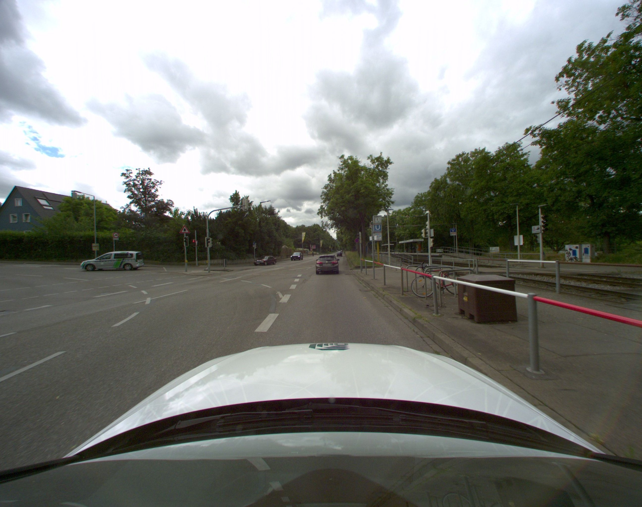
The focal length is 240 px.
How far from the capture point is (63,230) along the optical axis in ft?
101

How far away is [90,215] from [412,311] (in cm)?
5346

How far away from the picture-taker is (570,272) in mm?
12696

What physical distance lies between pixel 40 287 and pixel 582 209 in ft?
127

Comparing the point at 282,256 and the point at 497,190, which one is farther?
the point at 282,256

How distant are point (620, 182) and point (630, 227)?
8.35 metres

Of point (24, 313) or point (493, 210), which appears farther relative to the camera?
point (493, 210)

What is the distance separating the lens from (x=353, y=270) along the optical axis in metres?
21.0

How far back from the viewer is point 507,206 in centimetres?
2348

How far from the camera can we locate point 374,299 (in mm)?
7984

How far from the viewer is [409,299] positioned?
6932 millimetres

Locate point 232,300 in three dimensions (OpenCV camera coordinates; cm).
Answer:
(-315, 164, 816)

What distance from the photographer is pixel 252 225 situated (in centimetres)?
3625

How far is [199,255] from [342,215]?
20.0m

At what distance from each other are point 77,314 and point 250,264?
2765cm

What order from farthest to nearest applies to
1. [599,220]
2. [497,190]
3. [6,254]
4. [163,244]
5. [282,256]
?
[282,256] → [6,254] → [163,244] → [497,190] → [599,220]

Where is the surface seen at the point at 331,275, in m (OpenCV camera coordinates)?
(0.44, 1.66, 16.97)

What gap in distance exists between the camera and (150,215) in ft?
97.0

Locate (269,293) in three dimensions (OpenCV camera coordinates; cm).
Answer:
(-224, 164, 962)

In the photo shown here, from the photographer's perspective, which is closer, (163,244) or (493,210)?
(493,210)

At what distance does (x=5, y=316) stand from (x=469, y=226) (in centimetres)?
4098

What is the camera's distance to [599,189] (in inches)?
603

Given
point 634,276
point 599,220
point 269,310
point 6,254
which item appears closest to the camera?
point 269,310
